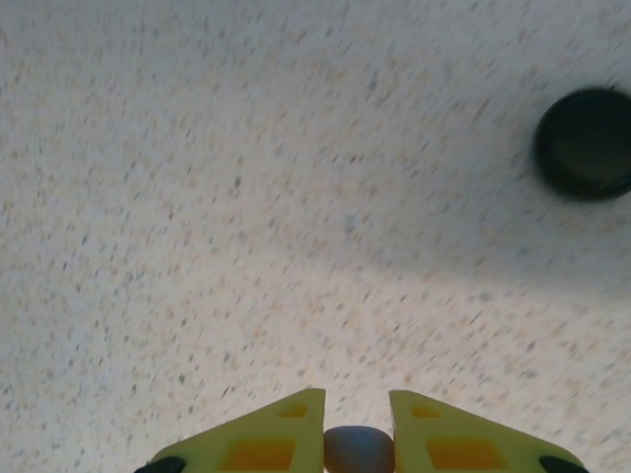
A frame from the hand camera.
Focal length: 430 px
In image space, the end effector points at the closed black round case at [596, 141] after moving up.
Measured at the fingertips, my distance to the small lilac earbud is 0.9 centimeters.
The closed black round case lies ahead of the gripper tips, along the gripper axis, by 11.2 centimeters.
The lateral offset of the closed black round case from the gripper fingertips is 10.0 centimeters right.
